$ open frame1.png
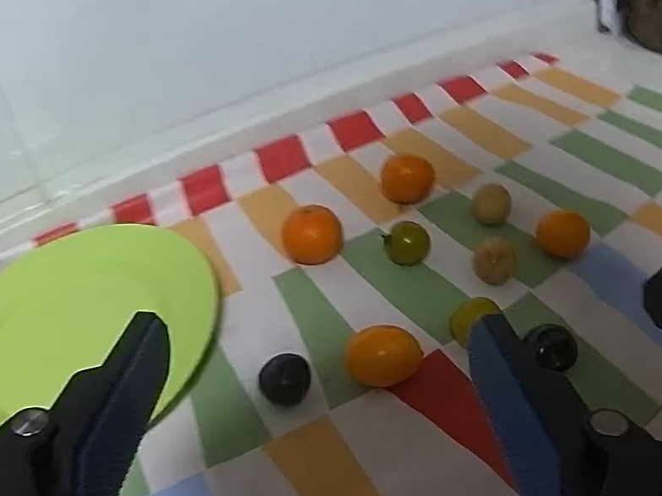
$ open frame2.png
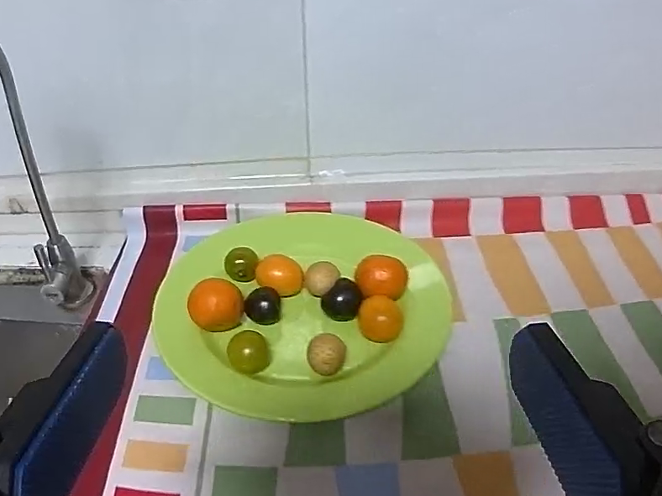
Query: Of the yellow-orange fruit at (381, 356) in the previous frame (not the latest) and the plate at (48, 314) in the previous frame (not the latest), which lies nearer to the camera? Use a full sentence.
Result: Of the yellow-orange fruit at (381, 356) in the previous frame (not the latest) and the plate at (48, 314) in the previous frame (not the latest), the lower depth value goes to the yellow-orange fruit.
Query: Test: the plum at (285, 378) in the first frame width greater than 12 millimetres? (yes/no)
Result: Yes.
